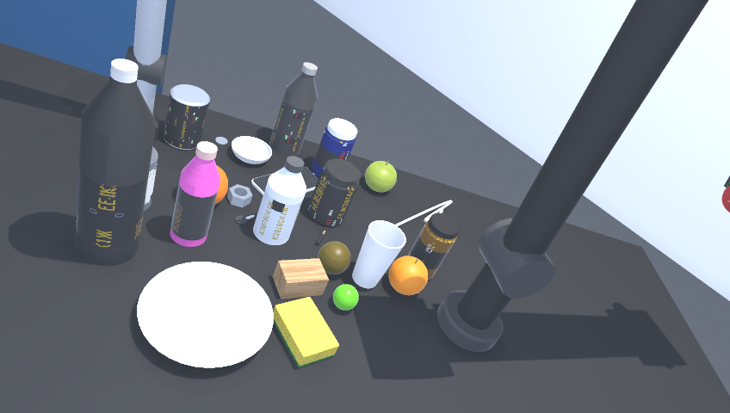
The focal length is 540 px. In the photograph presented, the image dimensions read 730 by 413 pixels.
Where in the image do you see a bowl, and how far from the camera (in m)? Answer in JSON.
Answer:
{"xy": [251, 150], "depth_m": 1.151}

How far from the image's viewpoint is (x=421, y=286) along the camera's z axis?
950 mm

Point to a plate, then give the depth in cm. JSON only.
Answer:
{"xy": [205, 314], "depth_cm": 79.3}

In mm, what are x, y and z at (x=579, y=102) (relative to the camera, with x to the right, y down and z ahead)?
(280, -135, 700)

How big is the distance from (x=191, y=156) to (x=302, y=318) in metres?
0.448

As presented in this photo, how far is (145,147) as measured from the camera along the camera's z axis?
70.5 cm

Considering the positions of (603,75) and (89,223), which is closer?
(603,75)

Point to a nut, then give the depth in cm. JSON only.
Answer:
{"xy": [239, 195], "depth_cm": 99.8}

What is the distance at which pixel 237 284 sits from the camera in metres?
0.843

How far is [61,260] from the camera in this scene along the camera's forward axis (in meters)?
0.782

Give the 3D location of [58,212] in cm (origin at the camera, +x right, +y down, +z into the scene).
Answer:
(-48.3, 0.9, 84.7)

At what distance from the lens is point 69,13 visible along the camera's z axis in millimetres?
2132

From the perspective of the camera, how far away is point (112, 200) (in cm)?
72.7

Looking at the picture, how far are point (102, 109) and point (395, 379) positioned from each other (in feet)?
1.836

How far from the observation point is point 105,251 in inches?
30.81

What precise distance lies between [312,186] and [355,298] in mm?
322

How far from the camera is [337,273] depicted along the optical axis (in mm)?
934

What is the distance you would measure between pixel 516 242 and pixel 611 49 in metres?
0.304

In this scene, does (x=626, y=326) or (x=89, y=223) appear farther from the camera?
(x=626, y=326)

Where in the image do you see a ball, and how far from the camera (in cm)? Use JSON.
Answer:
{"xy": [345, 297], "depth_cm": 87.3}

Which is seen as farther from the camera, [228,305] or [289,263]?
[289,263]
